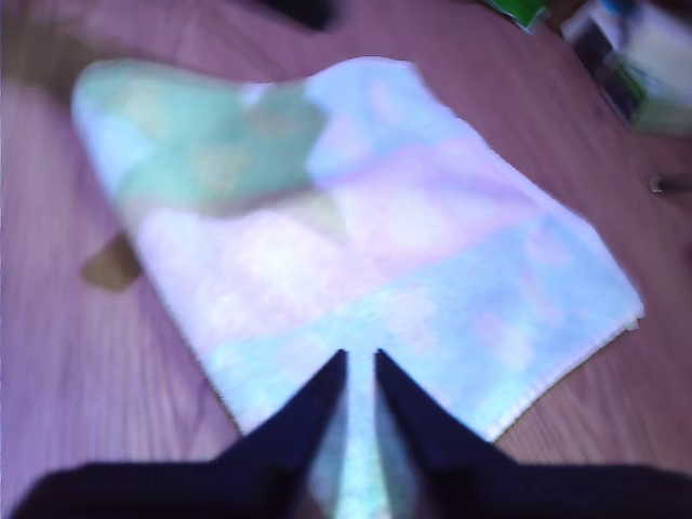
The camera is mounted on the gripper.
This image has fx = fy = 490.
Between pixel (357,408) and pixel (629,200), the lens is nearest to pixel (357,408).
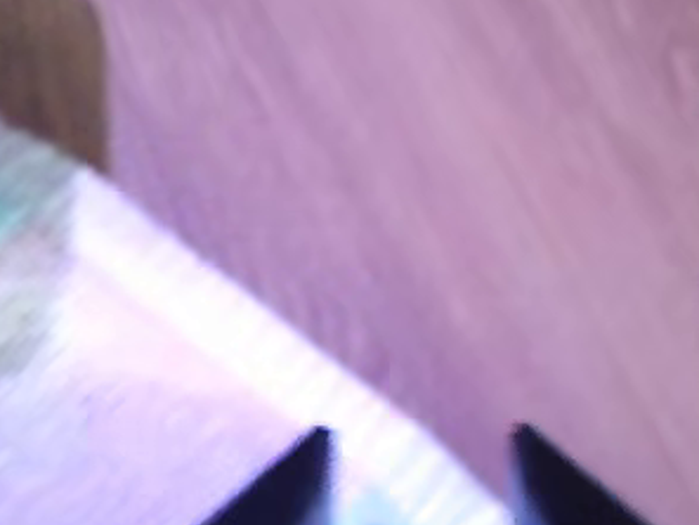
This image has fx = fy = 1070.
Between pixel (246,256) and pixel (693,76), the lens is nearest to pixel (246,256).
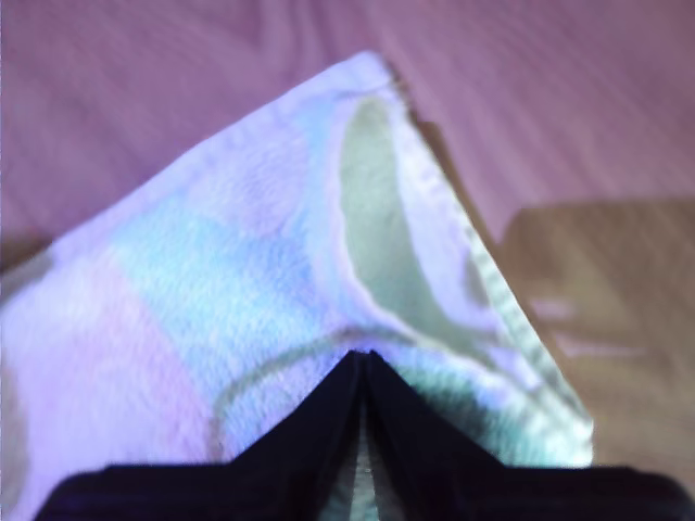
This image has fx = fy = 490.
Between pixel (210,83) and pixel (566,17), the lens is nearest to pixel (566,17).
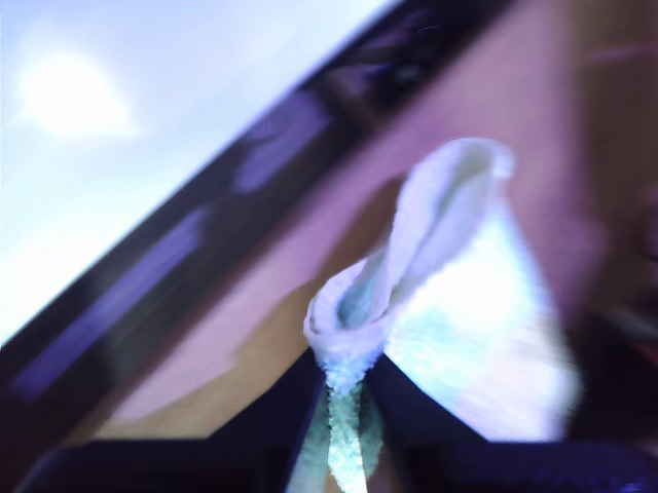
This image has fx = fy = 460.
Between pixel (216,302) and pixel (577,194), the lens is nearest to pixel (216,302).
